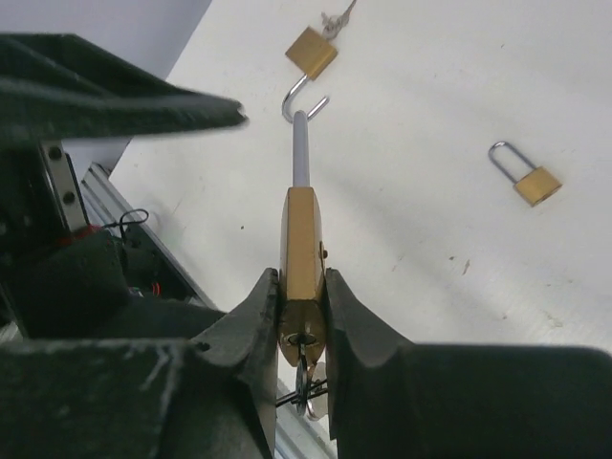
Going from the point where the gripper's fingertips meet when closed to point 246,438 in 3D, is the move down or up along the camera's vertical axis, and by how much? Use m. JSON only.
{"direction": "down", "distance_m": 0.017}

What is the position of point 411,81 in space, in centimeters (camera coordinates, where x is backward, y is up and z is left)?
(-43.8, 17.8, -12.3)

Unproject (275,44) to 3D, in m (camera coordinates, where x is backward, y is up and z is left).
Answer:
(-0.560, 0.284, 0.048)

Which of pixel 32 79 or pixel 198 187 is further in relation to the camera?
pixel 198 187

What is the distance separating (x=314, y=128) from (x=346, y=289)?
0.407m

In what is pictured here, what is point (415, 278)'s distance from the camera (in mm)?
392

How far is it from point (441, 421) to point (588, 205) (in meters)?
0.386

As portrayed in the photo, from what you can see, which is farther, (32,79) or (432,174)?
(432,174)

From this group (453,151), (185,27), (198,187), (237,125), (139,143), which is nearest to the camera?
(237,125)

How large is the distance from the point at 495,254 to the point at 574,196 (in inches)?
3.34

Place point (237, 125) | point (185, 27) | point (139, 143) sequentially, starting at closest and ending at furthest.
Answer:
1. point (237, 125)
2. point (139, 143)
3. point (185, 27)

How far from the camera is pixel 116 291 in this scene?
18.8cm

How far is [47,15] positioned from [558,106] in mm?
723

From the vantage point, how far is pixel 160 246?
0.591 metres

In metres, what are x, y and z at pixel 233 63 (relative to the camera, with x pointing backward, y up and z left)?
(-0.598, 0.272, 0.119)

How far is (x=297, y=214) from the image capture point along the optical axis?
12.3cm

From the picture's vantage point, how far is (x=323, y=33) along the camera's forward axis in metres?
0.513

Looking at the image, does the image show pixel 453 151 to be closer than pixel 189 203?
Yes

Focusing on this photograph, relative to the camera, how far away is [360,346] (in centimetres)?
7.4

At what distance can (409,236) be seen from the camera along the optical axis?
1.323 feet

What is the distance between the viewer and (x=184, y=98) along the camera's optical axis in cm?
11.6

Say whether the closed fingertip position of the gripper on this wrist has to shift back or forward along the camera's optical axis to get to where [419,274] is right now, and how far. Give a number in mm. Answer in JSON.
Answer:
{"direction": "forward", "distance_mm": 241}

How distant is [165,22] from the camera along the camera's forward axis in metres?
0.701

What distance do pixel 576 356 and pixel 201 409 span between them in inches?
1.44

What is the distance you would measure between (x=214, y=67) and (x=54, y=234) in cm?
53.6

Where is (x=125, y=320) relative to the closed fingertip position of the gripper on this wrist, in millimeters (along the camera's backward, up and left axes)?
(-20, -23, 82)

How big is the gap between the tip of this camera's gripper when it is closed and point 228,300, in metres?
0.382
